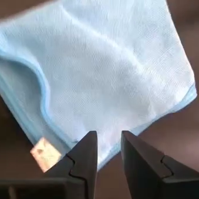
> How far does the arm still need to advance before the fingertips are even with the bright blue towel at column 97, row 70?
84 millimeters.
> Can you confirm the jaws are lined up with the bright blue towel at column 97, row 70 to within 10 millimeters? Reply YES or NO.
NO.
